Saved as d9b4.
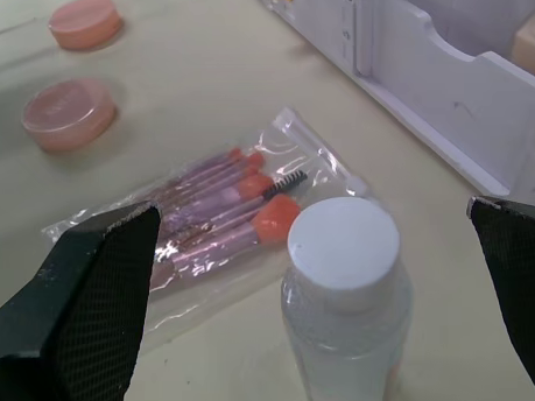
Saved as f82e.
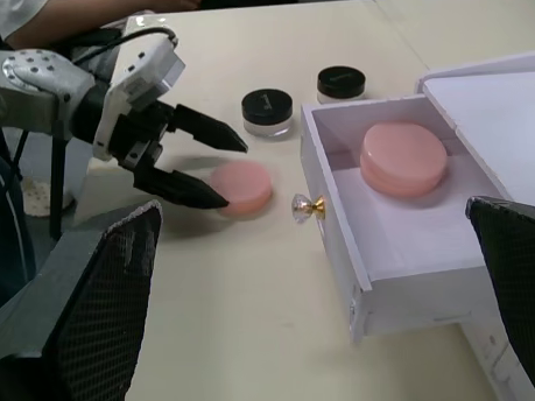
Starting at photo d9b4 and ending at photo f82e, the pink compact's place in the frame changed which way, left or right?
Right.
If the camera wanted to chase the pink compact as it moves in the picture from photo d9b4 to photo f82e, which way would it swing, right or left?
Right.
